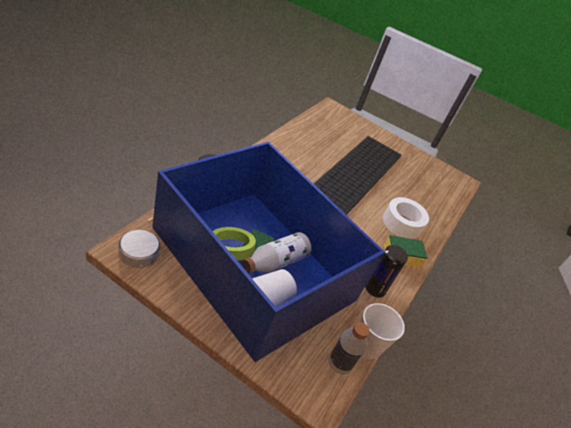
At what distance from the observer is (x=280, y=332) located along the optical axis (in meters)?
0.930

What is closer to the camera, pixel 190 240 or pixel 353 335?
pixel 353 335

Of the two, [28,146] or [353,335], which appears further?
[28,146]

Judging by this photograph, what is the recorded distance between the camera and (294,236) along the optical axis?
111.5 centimetres

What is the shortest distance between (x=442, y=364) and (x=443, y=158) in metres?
1.530

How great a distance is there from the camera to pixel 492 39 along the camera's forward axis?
380.3 cm

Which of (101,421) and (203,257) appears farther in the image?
(101,421)

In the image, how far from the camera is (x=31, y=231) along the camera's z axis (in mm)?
1892

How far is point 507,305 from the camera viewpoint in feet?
7.444

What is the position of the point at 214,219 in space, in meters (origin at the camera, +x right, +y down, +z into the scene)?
(-0.173, 0.013, 1.201)

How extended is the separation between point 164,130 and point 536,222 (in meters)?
2.138

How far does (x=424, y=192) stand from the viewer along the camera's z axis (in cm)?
151.7

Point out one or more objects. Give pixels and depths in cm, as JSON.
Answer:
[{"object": "can", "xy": [138, 249], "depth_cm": 103.5}]

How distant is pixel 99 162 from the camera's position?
2.266 metres

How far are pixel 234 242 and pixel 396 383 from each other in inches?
39.81

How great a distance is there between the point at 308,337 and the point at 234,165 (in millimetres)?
433

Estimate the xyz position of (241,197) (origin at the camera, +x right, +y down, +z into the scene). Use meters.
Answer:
(-0.114, -0.042, 1.279)

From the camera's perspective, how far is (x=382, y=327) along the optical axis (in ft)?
3.418
